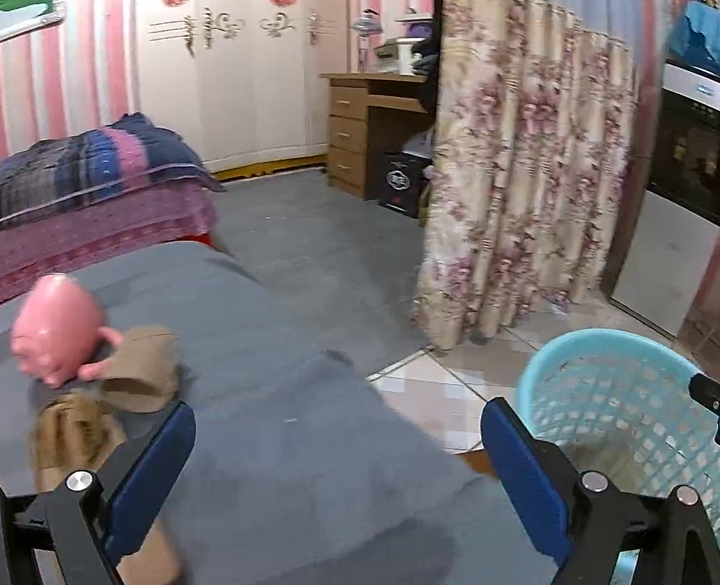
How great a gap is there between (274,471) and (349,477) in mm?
45

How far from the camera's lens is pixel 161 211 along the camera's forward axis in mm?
1022

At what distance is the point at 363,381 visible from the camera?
27.7cm

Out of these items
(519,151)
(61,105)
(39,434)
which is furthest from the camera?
(61,105)

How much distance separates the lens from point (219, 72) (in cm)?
207.8

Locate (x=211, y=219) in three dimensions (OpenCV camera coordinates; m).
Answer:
(-0.462, -0.232, 1.104)

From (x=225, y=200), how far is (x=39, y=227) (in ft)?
4.594

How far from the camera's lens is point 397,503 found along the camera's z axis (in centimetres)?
18.8

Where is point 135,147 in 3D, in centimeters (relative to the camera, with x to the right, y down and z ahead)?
(-70.8, -47.4, 98.6)

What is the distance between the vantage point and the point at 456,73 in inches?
26.33

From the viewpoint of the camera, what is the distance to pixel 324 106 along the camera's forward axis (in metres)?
2.654

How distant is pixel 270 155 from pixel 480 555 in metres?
2.781

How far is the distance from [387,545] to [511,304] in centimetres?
97.6

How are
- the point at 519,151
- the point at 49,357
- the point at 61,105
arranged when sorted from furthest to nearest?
the point at 61,105
the point at 519,151
the point at 49,357

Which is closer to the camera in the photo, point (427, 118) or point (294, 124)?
point (427, 118)

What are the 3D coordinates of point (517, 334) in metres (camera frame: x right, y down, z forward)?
(0.514, 0.132, 1.149)

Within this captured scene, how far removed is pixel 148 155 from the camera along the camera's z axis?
97.4 cm

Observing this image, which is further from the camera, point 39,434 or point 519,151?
point 519,151

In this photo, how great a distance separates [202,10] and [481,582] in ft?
9.150

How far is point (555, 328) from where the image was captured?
1.174 m

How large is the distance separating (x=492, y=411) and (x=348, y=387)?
0.170 meters

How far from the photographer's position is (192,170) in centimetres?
102.6
